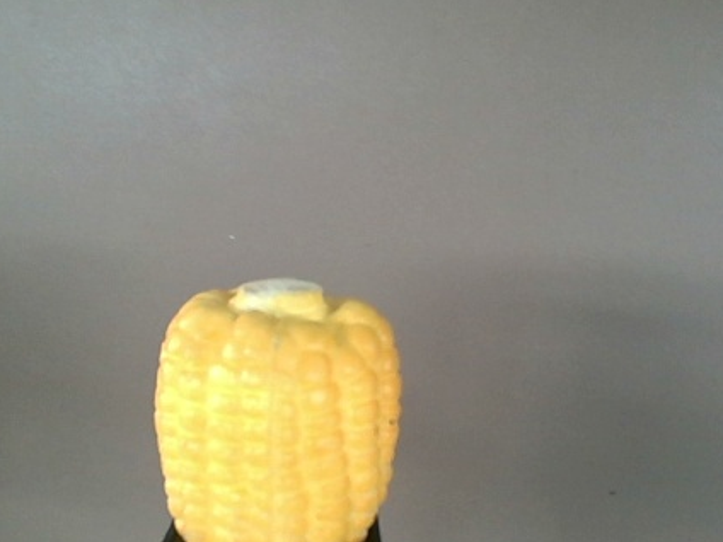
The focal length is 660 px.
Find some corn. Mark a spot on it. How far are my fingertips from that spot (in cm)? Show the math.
Where the fingertips would meet: at (283, 532), depth ≈ 16.4 cm
Corn: at (278, 387), depth ≈ 11.9 cm
Forward = object depth − fingertip depth = 11.9 − 16.4 = -4.5 cm
Right of the fingertips ≈ 0.2 cm
Down from the fingertips ≈ -4.3 cm
Total distance = √(forward² + right² + down²) = √((-4.5)² + 0.2² + (-4.3)²) = 6.2 cm
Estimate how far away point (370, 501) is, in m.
0.130
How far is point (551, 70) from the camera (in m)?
0.355
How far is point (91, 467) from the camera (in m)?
0.437
